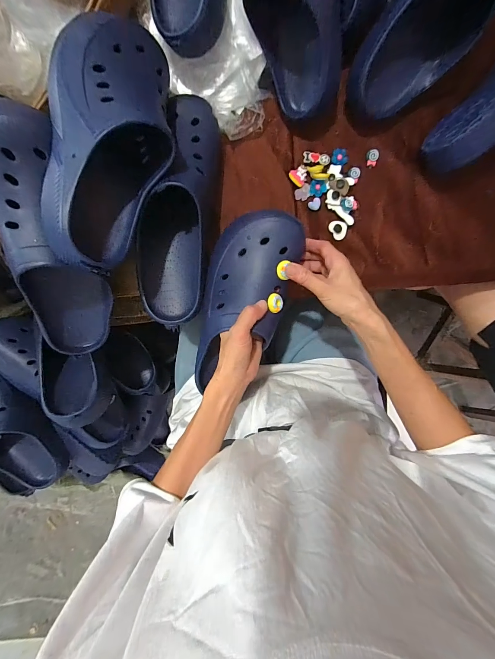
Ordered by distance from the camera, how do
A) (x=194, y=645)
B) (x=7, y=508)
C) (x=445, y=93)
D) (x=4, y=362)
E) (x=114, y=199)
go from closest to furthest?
(x=194, y=645), (x=114, y=199), (x=445, y=93), (x=4, y=362), (x=7, y=508)

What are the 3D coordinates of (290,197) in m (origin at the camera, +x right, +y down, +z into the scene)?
(0.064, -0.200, 0.453)

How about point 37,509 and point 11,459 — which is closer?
point 11,459

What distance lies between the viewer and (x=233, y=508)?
23.9 cm

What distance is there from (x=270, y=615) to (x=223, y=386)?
0.222 metres

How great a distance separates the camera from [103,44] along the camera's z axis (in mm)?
305

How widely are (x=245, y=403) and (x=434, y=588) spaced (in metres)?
0.316

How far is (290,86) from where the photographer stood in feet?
1.360

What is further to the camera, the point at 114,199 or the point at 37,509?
the point at 37,509

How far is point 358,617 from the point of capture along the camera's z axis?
16.0cm

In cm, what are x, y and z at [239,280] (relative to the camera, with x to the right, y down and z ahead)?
(-1.0, -6.3, 39.0)

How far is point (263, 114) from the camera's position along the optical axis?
0.449 meters

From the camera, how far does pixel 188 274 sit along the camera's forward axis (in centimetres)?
43.0

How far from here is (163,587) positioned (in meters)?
0.216

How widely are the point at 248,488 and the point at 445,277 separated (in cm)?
42.7

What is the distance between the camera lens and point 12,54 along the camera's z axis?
0.363 m

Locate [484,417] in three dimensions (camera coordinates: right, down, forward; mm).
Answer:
(908, 339, 1151)

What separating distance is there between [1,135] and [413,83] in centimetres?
50.6

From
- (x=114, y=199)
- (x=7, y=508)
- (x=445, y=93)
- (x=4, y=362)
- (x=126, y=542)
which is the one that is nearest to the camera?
(x=126, y=542)

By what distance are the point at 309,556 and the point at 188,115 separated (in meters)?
0.486

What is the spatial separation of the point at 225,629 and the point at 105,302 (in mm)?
376

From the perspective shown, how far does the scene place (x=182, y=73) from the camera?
42.9 centimetres
